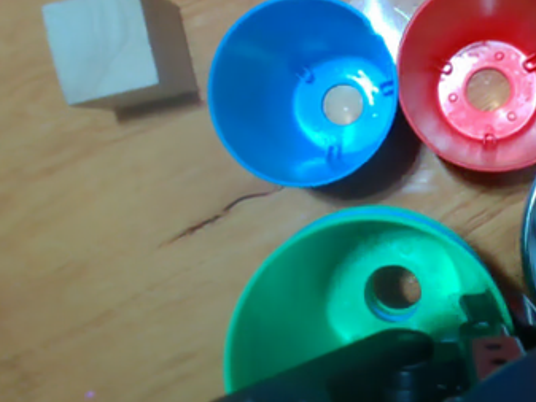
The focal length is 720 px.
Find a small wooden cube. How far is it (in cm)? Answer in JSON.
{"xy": [115, 29], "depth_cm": 33.2}
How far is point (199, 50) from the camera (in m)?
0.382
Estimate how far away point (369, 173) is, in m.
0.373
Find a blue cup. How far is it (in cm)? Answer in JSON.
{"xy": [302, 77], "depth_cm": 37.2}
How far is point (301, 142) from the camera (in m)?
0.362
